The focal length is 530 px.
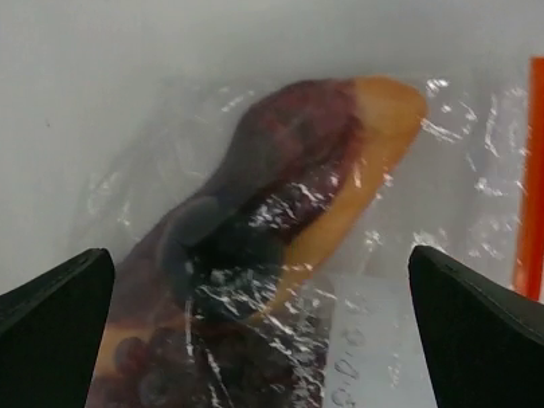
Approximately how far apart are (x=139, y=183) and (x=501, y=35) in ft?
0.75

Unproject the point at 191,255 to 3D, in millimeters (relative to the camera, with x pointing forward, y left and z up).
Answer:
(262, 40, -26)

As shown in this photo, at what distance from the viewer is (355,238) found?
1.013 feet

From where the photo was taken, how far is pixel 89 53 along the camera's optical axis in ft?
1.09

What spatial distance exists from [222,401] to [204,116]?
165mm

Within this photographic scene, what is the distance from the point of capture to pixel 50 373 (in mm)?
106

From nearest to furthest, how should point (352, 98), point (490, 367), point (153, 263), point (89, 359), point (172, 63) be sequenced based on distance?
point (490, 367) → point (89, 359) → point (352, 98) → point (153, 263) → point (172, 63)

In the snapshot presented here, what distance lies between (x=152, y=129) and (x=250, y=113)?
0.08 m

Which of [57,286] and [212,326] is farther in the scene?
[212,326]

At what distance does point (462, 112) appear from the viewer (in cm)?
29.4

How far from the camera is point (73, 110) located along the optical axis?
0.34 m

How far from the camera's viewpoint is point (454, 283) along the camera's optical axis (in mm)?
116

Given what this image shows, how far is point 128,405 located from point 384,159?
0.619 feet

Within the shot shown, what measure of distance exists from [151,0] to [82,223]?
14.9cm

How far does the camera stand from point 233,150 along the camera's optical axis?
0.943ft

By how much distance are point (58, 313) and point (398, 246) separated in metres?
0.23

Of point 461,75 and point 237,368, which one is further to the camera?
point 461,75

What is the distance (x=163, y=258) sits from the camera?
27.0 cm

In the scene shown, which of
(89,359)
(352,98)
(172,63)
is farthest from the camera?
(172,63)

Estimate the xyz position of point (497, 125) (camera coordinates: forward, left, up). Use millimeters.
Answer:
(291, -124, 43)

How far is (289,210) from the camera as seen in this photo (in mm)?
264

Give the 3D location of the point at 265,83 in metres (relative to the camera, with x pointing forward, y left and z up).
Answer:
(0.313, 0.004, 0.072)

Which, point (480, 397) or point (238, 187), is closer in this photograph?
point (480, 397)
